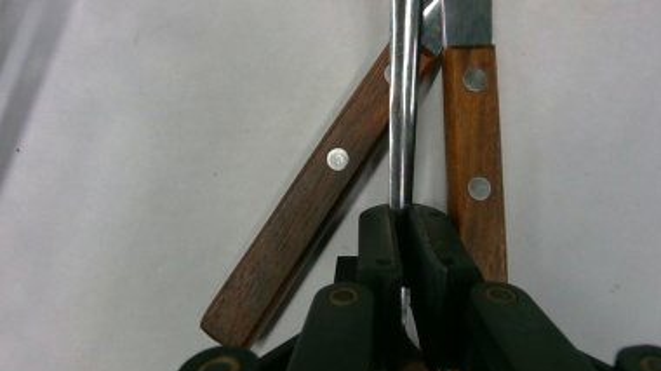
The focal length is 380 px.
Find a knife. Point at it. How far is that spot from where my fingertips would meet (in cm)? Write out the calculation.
Where the fingertips would meet: pixel (400, 234), depth ≈ 11.4 cm
Knife: pixel (470, 56), depth ≈ 9.8 cm
Ahead = object depth - fingertip depth = 9.8 - 11.4 = -1.6 cm
Right of the fingertips ≈ 1.7 cm
Down from the fingertips ≈ -4.7 cm
Total distance = sqrt(ahead^2 + right^2 + down^2) = sqrt((-1.6)^2 + 1.7^2 + (-4.7)^2) = 5.2 cm
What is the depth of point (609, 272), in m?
0.108
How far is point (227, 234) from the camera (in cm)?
11.3
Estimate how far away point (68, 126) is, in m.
0.113
